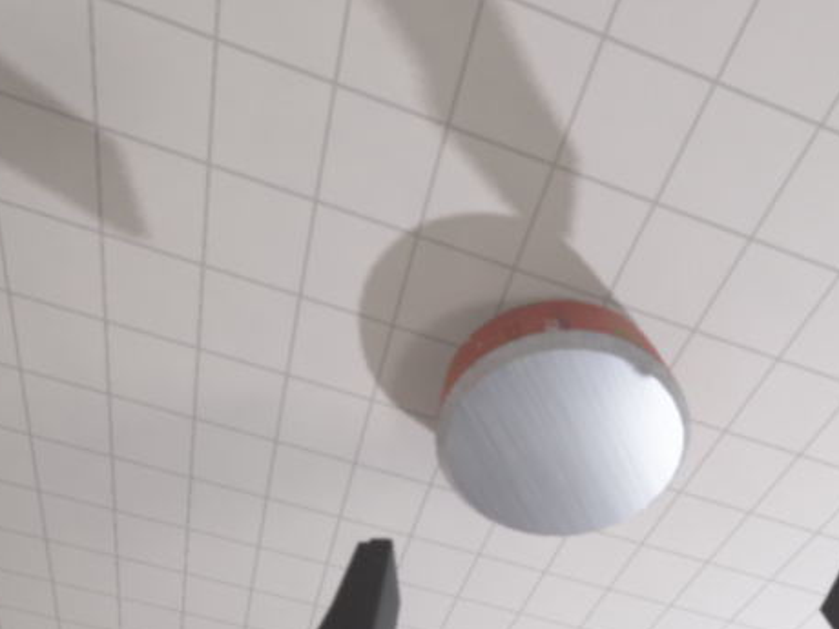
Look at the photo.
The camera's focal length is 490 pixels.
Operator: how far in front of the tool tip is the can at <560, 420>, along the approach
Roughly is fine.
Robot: 5 centimeters.
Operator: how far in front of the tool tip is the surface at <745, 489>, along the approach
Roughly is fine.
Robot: 8 centimeters.
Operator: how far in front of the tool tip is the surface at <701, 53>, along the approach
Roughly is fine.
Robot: 8 centimeters.
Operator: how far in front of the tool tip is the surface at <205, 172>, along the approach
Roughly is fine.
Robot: 8 centimeters.
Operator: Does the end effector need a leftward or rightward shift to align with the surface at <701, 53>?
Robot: Right.
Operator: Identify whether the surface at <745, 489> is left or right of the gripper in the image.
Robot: Right.
